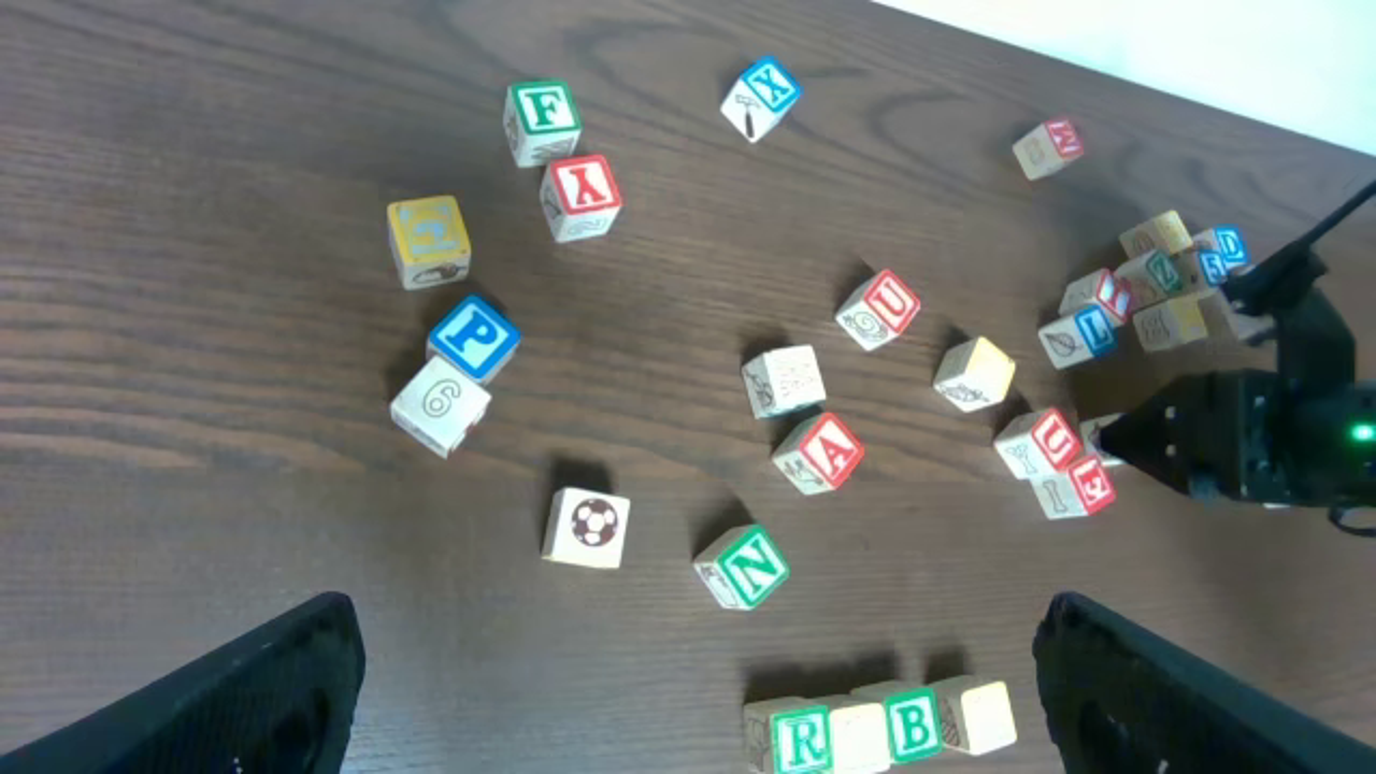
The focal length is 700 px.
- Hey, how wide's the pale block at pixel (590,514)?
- I'd say 3.3 cm.
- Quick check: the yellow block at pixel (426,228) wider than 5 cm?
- No
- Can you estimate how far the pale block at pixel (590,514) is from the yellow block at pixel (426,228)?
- About 14.7 cm.
